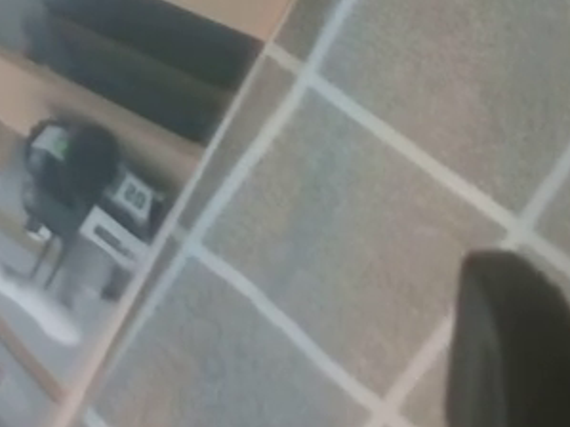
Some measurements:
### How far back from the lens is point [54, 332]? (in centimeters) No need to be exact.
23 centimeters

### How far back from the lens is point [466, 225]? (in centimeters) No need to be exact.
21 centimeters

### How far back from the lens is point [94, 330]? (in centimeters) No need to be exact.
23 centimeters

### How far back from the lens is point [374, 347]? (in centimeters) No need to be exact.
21 centimeters

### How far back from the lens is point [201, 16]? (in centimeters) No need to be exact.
22 centimeters

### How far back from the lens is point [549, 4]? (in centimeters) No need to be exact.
20 centimeters

